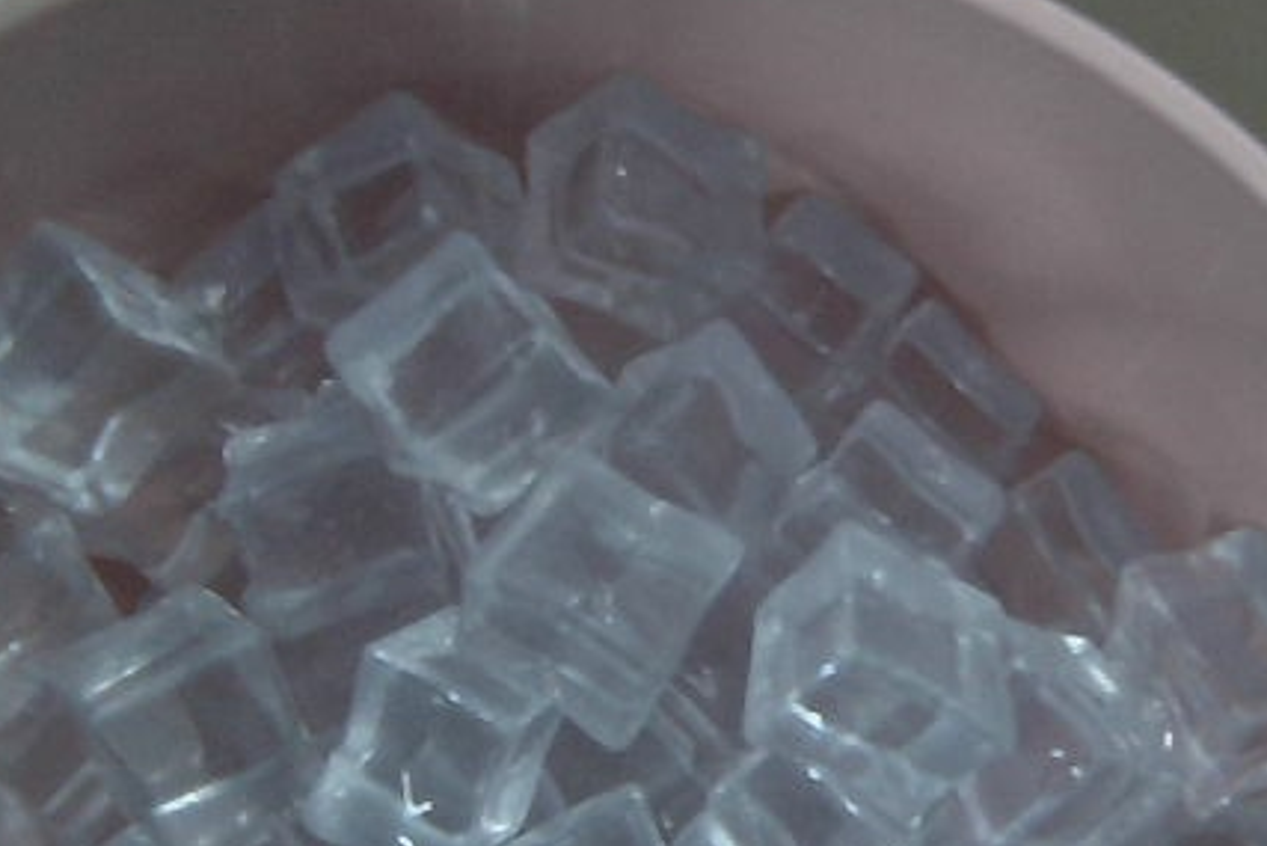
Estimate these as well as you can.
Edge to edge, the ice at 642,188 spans 0.030 m.
